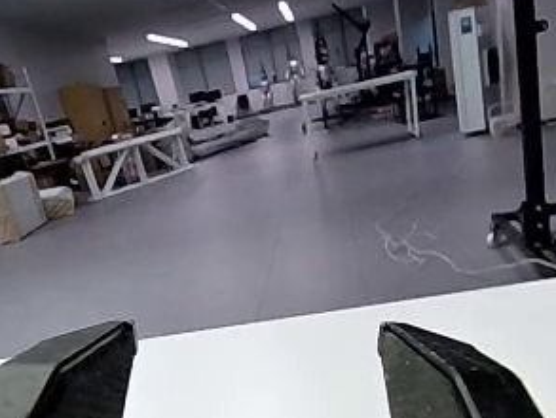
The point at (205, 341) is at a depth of 0.524 m.
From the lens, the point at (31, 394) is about 0.067 m away.
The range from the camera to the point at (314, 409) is 0.374 m.
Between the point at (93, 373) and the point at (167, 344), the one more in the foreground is the point at (93, 373).
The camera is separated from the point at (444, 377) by 0.072 m.
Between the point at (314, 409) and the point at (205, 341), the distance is 0.177 m.
